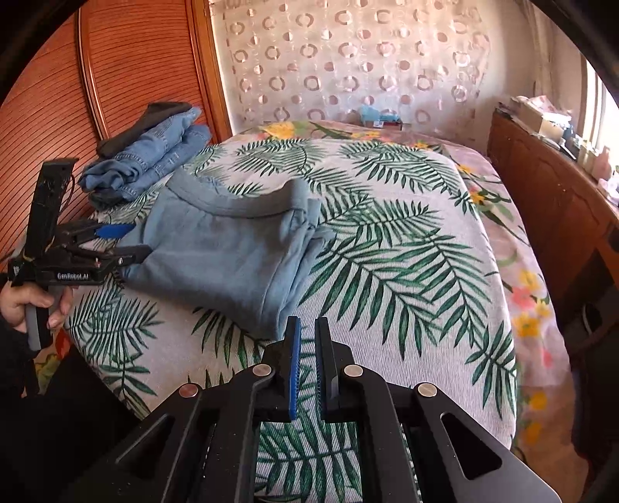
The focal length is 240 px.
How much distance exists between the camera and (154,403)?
0.388 feet

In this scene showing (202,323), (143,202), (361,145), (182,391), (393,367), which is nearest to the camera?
(182,391)

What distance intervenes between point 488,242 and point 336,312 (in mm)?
177

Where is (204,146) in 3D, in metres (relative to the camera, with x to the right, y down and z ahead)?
(-0.226, -0.261, 0.450)

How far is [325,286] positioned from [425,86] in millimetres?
2023

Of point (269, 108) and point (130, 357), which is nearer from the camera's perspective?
point (130, 357)

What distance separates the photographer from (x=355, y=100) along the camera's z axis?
5.264ft

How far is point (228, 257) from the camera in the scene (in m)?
0.183

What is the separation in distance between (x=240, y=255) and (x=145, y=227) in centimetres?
12.5

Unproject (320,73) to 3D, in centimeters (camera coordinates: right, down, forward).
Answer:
(11.3, -156.0, 149.6)

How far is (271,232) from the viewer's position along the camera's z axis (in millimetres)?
190

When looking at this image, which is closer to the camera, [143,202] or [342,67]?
[143,202]

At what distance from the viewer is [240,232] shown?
0.204 meters

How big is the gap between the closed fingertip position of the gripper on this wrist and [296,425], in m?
0.056

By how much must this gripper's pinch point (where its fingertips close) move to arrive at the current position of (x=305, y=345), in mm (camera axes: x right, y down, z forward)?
(-2, 15, 18)

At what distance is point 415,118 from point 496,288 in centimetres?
195.9

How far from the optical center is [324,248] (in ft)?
0.673

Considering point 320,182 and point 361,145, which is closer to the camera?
point 320,182

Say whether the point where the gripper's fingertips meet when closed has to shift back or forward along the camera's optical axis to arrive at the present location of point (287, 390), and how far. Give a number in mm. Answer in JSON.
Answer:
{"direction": "back", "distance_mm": 60}

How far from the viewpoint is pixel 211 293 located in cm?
15.5

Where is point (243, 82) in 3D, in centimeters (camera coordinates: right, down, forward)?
(-58.1, -167.0, 166.6)

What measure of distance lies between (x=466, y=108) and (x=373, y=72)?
80.5 centimetres

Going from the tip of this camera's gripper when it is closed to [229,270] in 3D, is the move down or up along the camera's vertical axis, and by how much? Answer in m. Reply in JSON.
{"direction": "up", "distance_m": 0.032}

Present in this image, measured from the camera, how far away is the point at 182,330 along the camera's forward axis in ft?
0.521

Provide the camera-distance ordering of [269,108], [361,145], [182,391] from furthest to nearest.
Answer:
[269,108] > [361,145] > [182,391]

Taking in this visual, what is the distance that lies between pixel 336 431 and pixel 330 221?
0.181 m

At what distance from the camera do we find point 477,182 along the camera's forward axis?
2.484 ft
